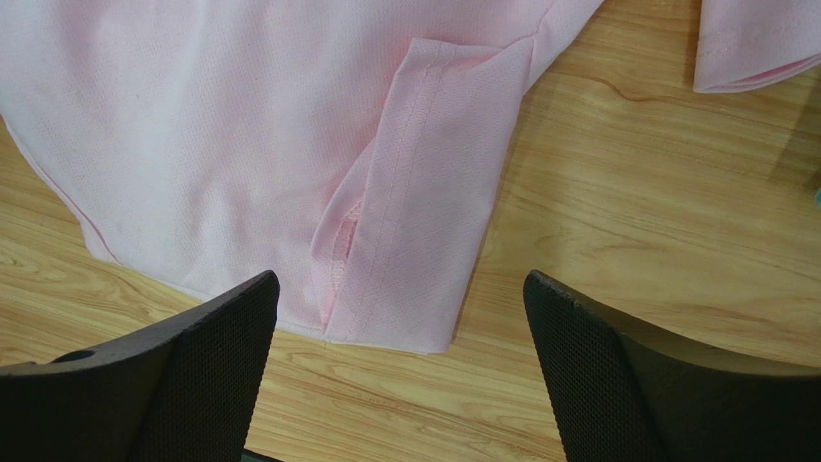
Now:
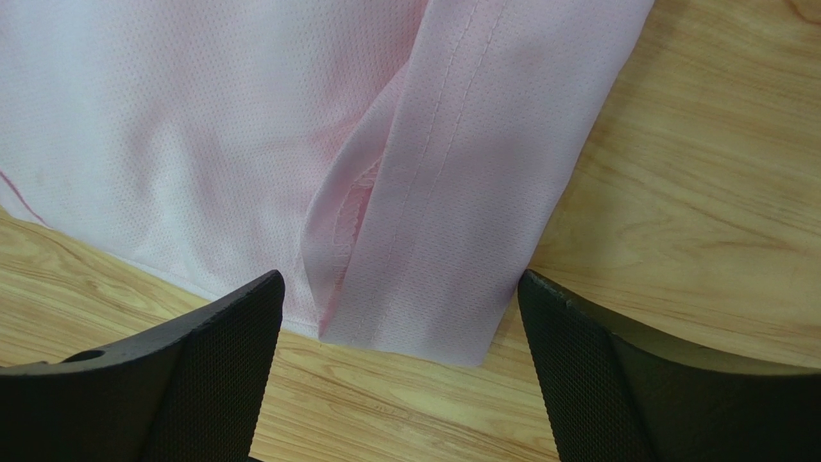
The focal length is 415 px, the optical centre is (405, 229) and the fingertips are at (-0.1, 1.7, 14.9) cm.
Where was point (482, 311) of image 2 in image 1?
[442, 308]
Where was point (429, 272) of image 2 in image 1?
[400, 278]
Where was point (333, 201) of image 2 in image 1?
[330, 230]
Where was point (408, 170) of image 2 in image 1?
[380, 206]
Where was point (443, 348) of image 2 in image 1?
[416, 339]
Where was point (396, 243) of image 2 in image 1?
[376, 258]
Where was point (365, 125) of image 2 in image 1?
[350, 177]
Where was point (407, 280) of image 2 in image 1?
[385, 284]
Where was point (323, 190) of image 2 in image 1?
[323, 222]
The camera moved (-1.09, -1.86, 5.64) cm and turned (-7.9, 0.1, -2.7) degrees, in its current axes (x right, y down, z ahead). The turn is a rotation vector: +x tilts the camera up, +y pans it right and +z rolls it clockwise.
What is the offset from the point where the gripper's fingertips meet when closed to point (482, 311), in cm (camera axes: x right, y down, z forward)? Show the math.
In image 1: (442, 308)
Lens distortion: small
Corrected for the turn = (442, 308) rotated by (7.9, -0.1, 2.7) degrees = (438, 251)
Disparity in y = 251 − 311 = -60 px
Pixels from centre = 251 − 229 = 22 px
Depth = (focal length × move down − pixels from centre × move ahead) / disparity = (415 × (-1.86) − 22 × 5.64) / (-60) = (-771.9 − 124.08) / (-60) = -895.98 / (-60) = 14.9 cm
Right of the camera = (x − centre x) × depth / focal length = (482 − 405) × 14.9 / 415 = 2.8 cm
Down from the camera = (y − centre y) × depth / focal length = (311 − 229) × 14.9 / 415 = 2.9 cm
Offset = (right, down, depth) − fingertips = (2.8, 2.9, 14.9) − (-0.1, 1.7, 14.9) = (2.9, 1.2, 0.0) cm
If I closed now, would that point be between the fingertips? maybe
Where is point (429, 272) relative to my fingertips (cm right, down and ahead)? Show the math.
In image 1: (400, 278)
Lens distortion: small
Corrected for the turn = (400, 278) rotated by (7.9, -0.1, 2.7) degrees = (398, 220)
Disparity in y = 220 − 272 = -52 px
Pixels from centre = 220 − 229 = -9 px
Depth = (focal length × move down − pixels from centre × move ahead) / disparity = (415 × (-1.86) − (-9) × 5.64) / (-52) = (-771.9 − (-50.76)) / (-52) = -721.14 / (-52) = 13.9 cm
Right of the camera = (x − centre x) × depth / focal length = (429 − 405) × 13.9 / 415 = 0.8 cm
Down from the camera = (y − centre y) × depth / focal length = (272 − 229) × 13.9 / 415 = 1.4 cm
Offset = (right, down, depth) − fingertips = (0.8, 1.4, 13.9) − (-0.1, 1.7, 14.9) = (0.9, -0.3, -1.0) cm
If I closed now, would that point be between the fingertips? yes
